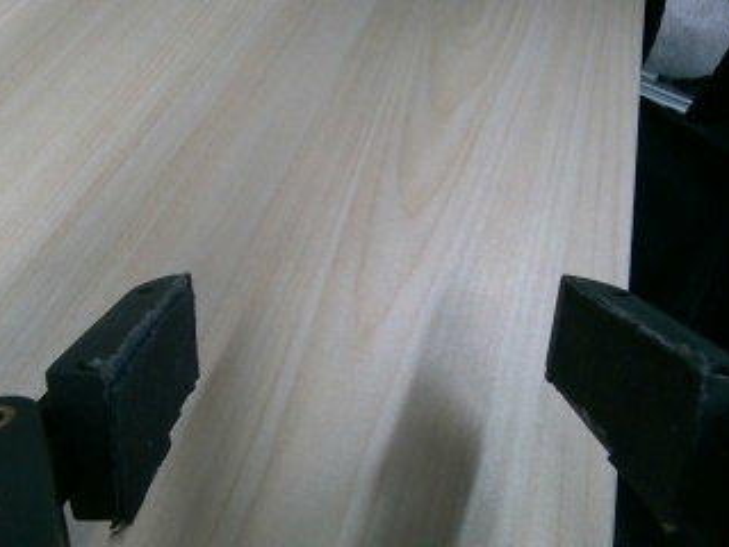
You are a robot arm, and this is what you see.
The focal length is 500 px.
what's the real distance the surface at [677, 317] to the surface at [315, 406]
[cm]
about 19.3cm
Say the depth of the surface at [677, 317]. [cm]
about 23.4cm
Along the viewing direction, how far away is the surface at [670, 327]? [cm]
about 7.7cm
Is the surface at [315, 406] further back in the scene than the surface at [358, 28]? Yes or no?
no
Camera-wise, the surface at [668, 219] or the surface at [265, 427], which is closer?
the surface at [265, 427]
